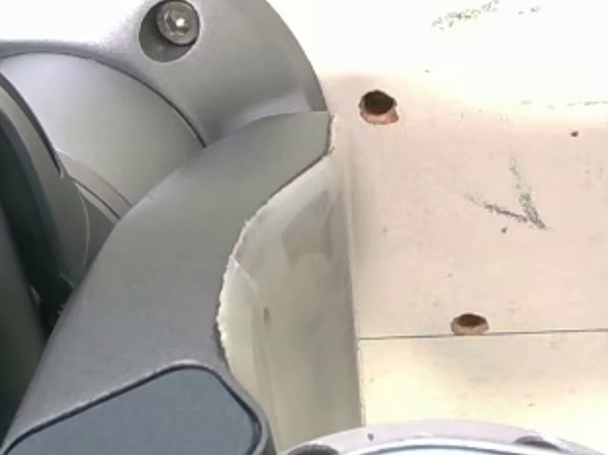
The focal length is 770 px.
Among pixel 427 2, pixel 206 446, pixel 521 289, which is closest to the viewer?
pixel 206 446

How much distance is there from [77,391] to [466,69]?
0.118 m

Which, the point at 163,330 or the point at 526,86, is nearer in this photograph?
the point at 163,330

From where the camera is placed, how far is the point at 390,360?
223mm

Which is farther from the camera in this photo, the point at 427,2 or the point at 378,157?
the point at 378,157

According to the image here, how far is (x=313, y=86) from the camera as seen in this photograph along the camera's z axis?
17.0 centimetres

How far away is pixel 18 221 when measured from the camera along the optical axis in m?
0.103

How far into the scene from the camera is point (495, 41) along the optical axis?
0.160 metres

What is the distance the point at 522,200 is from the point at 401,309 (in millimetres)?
48

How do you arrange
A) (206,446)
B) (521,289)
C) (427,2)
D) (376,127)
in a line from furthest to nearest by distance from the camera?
1. (521,289)
2. (376,127)
3. (427,2)
4. (206,446)

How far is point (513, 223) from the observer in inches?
7.36

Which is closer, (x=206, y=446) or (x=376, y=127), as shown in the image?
(x=206, y=446)

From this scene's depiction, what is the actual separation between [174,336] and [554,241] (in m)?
0.133

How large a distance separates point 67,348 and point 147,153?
0.234ft

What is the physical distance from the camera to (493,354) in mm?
215

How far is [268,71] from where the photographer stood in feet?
0.528

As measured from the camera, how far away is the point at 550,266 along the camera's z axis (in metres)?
0.193

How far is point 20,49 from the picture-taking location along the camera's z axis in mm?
154

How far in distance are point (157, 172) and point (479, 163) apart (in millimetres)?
77

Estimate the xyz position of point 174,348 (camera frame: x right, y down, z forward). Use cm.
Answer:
(-1.3, 1.2, 7.7)

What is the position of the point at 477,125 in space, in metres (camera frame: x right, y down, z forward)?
(0.040, -0.023, 0.173)

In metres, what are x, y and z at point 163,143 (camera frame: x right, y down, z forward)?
(-0.027, -0.017, 0.151)

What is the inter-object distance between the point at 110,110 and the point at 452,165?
8.0 cm
